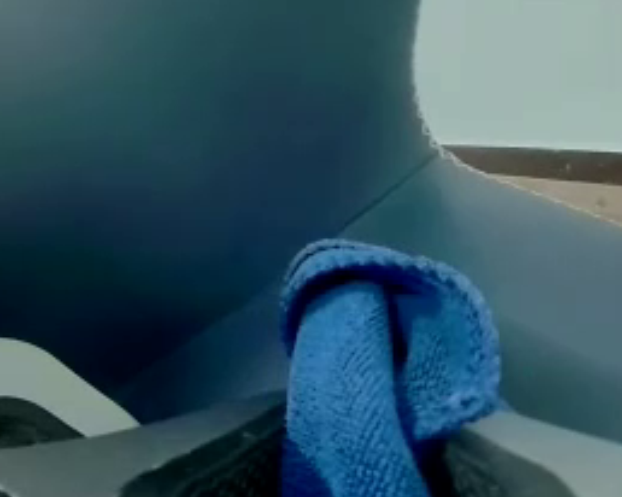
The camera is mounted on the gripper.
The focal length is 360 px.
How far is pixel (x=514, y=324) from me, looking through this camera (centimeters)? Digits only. 13.2
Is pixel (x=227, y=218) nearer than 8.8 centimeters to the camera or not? Nope.
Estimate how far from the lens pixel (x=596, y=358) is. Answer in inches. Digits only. 4.2
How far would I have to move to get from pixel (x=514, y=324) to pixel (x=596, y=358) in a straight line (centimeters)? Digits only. 3.4
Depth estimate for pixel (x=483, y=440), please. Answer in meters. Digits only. 0.066
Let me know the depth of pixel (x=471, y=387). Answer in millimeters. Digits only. 74
